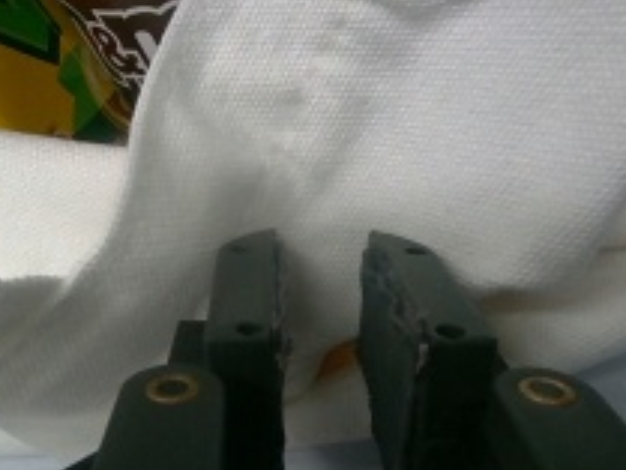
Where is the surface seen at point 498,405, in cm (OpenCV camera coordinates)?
(1.9, 1.8, 6.8)

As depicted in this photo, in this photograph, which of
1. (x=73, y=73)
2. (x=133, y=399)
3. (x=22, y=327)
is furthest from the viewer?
(x=73, y=73)

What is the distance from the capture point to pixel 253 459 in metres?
0.075

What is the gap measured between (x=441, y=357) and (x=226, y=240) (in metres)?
0.042

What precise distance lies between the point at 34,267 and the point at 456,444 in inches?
3.06

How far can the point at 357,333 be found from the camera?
102 mm

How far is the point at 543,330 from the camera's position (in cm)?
10.0

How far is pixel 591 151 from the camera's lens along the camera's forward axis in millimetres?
84

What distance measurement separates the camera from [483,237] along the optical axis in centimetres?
9.5

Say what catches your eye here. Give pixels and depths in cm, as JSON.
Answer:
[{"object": "white cloth", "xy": [522, 82], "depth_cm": 8.9}]

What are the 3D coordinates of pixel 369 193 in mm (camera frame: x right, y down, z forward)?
(9, -7, 105)

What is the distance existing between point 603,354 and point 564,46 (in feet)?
0.162

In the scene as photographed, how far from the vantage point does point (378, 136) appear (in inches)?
4.03

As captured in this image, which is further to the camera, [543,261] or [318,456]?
[318,456]

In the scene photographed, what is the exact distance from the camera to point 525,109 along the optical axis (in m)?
0.089

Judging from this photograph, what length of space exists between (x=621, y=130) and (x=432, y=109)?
0.025 metres

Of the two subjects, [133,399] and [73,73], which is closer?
[133,399]

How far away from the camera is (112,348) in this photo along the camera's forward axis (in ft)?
0.308
